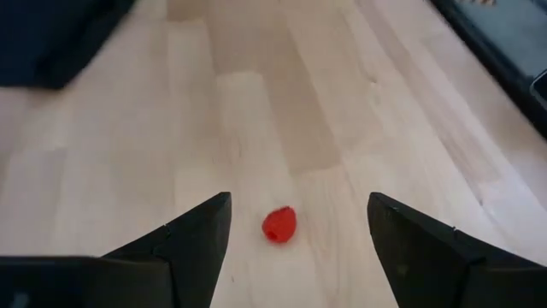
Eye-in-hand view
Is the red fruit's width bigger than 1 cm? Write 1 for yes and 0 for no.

1

